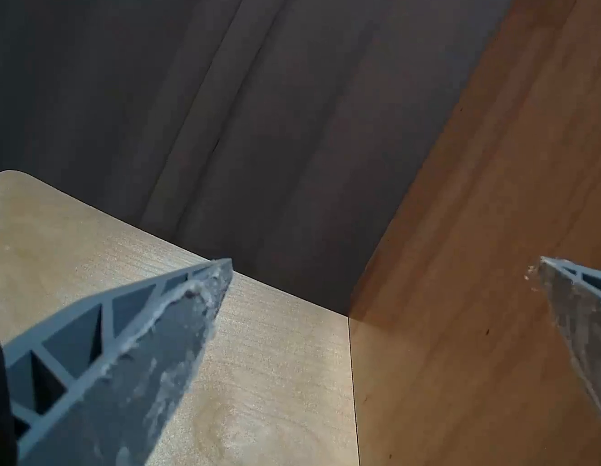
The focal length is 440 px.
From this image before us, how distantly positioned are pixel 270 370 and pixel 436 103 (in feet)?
2.499

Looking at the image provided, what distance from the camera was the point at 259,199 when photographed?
1.028 meters

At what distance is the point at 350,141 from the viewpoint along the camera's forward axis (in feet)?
3.191

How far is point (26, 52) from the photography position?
36.77 inches

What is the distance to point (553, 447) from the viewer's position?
15.9 cm

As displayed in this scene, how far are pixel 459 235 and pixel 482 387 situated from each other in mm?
118

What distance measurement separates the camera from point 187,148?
992 millimetres

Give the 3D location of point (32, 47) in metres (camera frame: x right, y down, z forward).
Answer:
(-0.595, -0.380, 0.930)

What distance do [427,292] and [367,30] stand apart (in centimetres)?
73.6

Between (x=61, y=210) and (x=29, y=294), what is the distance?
0.119 m

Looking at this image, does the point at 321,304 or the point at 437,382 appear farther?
the point at 321,304

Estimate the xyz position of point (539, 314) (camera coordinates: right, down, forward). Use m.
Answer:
(0.108, 0.041, 0.193)

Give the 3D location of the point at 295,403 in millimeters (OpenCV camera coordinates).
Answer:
(-5, 126, 346)

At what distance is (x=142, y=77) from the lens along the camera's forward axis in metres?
0.941

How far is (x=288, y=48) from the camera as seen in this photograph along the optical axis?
0.904m

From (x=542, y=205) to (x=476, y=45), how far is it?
817 millimetres

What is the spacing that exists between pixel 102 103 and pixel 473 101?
0.849 metres

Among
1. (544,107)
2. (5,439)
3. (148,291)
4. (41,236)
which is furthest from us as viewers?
(41,236)

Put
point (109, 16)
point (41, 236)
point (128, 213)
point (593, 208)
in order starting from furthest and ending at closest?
1. point (128, 213)
2. point (109, 16)
3. point (41, 236)
4. point (593, 208)

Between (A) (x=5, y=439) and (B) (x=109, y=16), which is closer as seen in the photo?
(A) (x=5, y=439)

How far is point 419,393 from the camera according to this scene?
0.909 ft

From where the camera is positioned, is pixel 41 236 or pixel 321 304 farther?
pixel 321 304

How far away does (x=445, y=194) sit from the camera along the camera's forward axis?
0.357m
